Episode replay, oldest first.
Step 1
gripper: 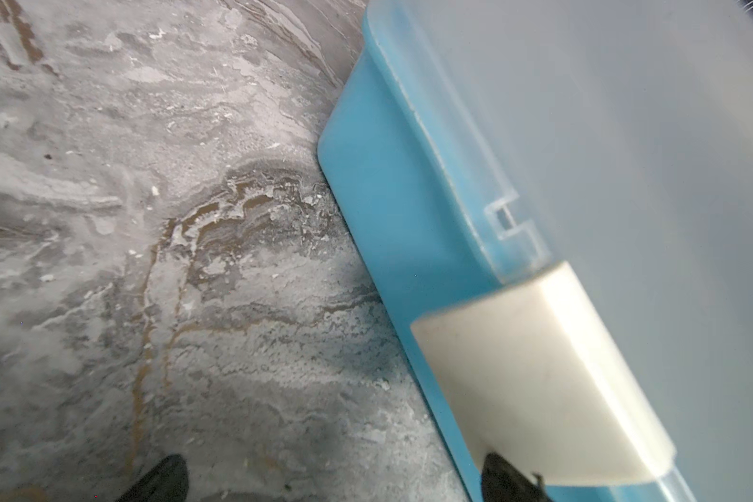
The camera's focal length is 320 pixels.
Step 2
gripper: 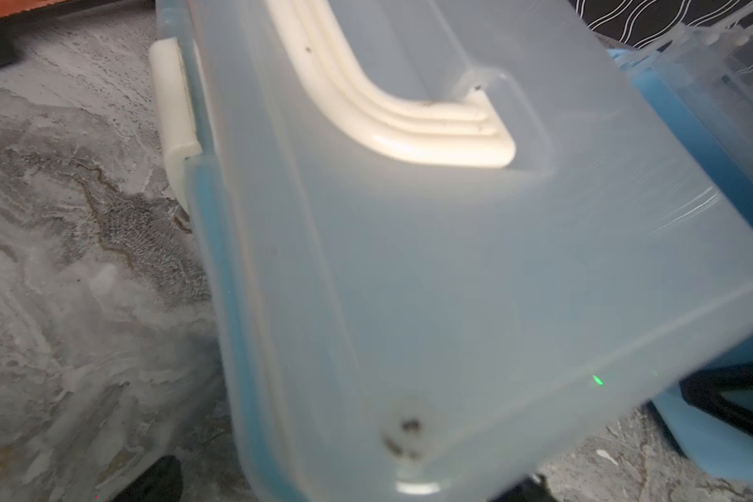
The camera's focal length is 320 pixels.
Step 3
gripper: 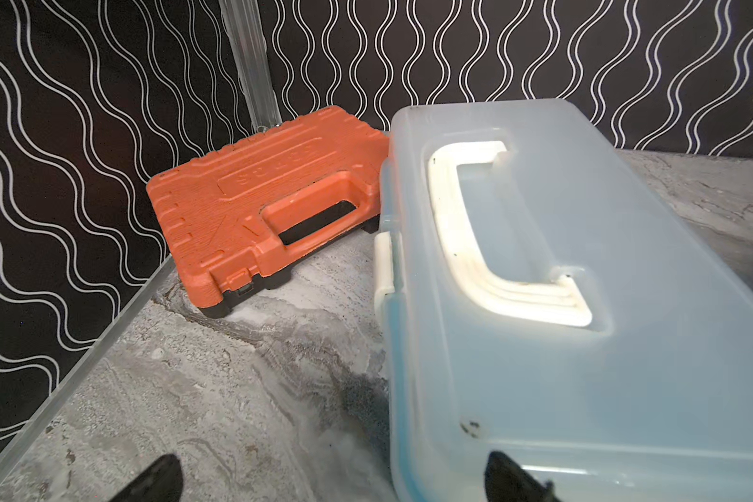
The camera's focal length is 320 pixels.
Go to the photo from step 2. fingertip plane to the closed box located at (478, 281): 13 mm
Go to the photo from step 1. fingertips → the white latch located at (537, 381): 57 mm
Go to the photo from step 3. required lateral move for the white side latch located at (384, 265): right
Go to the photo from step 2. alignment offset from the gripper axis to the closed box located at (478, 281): right: 39 mm, then up: 42 mm
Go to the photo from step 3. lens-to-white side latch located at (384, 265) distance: 182 mm
